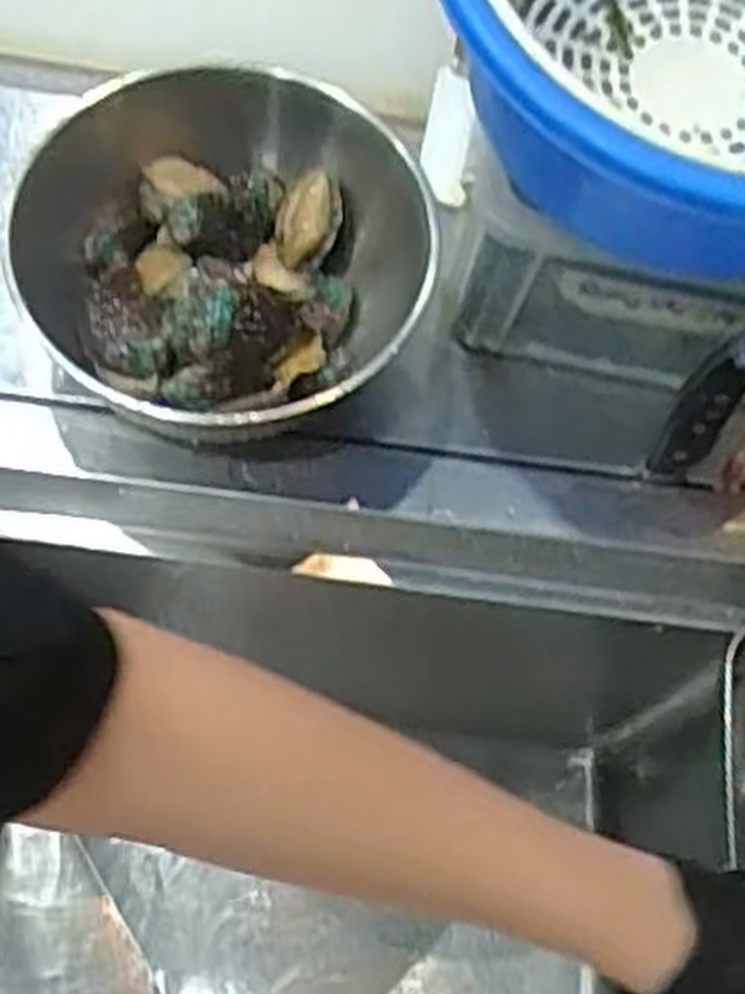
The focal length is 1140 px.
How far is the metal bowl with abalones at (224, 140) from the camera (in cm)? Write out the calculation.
Opposite edges: (6, 251), (438, 251)
Real size ≈ 23.4 cm
Size in pixels = 438 − 6 = 432 px
Distance from the camera = focal length × real size / size in pixels = 1140 × 23.4 / 432 = 61.8 cm
